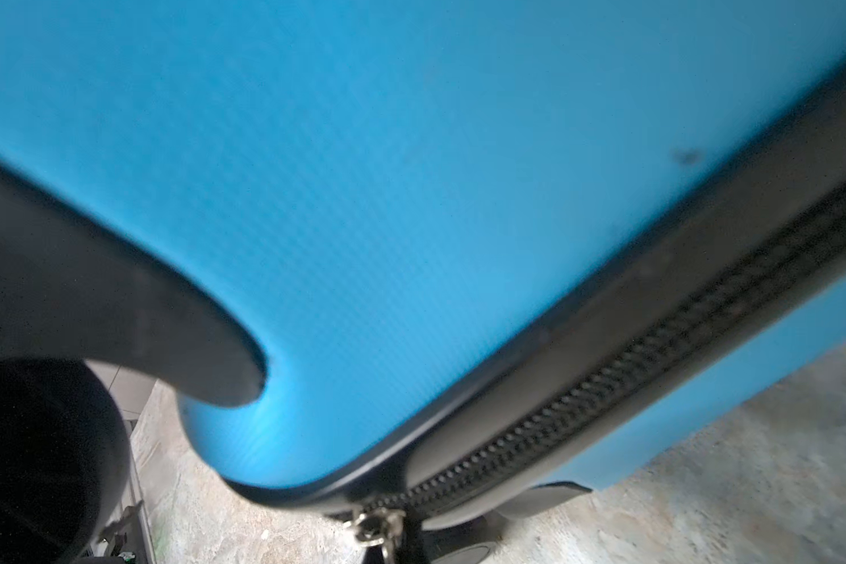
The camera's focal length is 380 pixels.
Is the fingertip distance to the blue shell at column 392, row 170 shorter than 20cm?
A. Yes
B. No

A

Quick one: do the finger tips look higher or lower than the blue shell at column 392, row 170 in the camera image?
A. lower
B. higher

A

